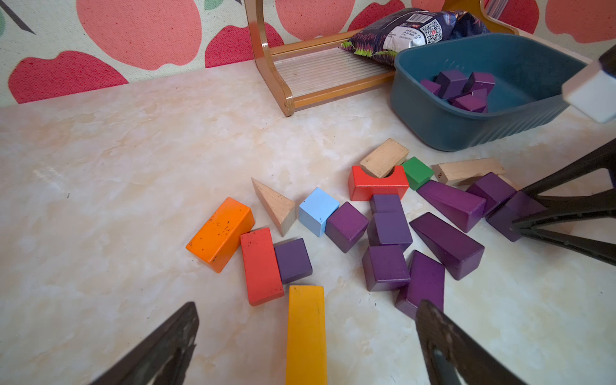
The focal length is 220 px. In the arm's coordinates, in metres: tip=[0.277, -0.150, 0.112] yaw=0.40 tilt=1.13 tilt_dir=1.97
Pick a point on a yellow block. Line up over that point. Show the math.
Yellow block: at (305, 332)
Where the gripper would land: (305, 333)
Error right in the image ≈ 0.000 m
Error up in the image ≈ 0.001 m
Image right, in the arm's axes = (cos(yaw), sin(yaw)) = (cos(0.40), sin(0.40)) = (0.921, 0.389)
Image up, in the arm's axes = (-sin(yaw), cos(yaw)) = (-0.389, 0.921)
Move = error right × image right + error up × image up = 0.000 × (0.921, 0.389) + 0.001 × (-0.389, 0.921) = (0.000, 0.001) m
Goal = tip + move = (0.277, -0.150) + (0.000, 0.001) = (0.277, -0.149) m
Length of the move = √(0.000² + 0.001²) = 0.001 m
Lined up before moving (within 0.02 m)? 0.001 < 0.02, so yes
